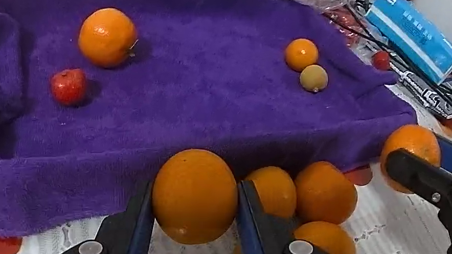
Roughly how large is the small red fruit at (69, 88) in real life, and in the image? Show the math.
True size ≈ 2.3 cm
Edge pixels: (69, 69), (69, 106)
Apparent size = 106 - 69 = 37 px
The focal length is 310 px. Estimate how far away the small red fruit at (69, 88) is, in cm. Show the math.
Distance = focal length * true size / apparent size = 310 * 2.3 / 37 = 19.3 cm
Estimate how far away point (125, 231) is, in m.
0.086
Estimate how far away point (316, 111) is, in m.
0.246
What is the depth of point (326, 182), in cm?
15.7
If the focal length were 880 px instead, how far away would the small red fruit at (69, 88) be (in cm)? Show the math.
Distance = focal length * true size / apparent size = 880 * 2.3 / 37 = 54.7 cm
